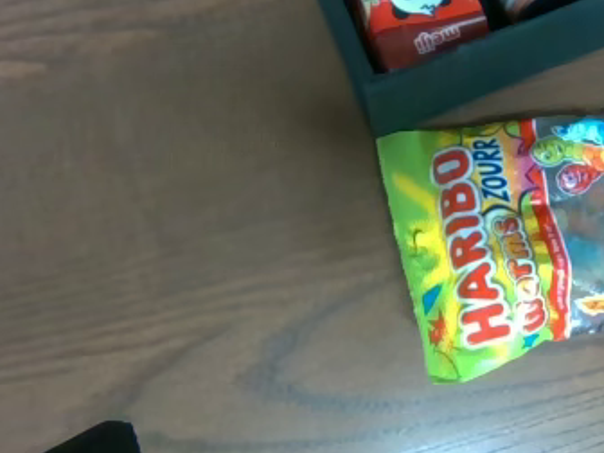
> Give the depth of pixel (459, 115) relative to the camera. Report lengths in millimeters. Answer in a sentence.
Measured from the camera, pixel (459, 115) is 334 millimeters away.
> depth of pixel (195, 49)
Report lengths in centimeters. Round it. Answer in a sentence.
The z-distance from the camera to pixel (195, 49) is 37 centimeters.
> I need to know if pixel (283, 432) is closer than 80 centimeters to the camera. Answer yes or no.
Yes
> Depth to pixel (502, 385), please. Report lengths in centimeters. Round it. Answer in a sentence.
The distance from the camera to pixel (502, 385) is 31 centimeters.
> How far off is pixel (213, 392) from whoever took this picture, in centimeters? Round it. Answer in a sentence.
The estimated depth of pixel (213, 392) from the camera is 34 centimeters.
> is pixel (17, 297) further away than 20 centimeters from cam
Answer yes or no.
Yes
